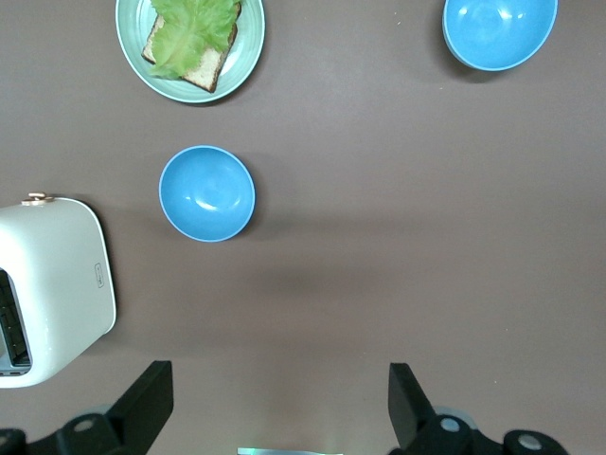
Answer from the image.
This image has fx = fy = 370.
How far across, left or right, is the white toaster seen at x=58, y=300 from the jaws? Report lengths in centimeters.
About 30.6 centimeters left.

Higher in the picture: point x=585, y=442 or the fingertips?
The fingertips are higher in the picture.

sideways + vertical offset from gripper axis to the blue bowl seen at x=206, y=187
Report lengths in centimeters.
It's 14.0 centimeters left and 9.4 centimeters up.

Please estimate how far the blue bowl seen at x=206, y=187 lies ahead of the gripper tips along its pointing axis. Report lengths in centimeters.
40.0 centimeters along the approach axis.

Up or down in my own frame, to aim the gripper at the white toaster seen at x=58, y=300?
You'd move down.

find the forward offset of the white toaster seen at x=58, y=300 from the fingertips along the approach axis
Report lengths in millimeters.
About 295 millimeters along the axis.

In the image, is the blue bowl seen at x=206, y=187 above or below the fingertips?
The blue bowl seen at x=206, y=187 appears above the fingertips in the image.

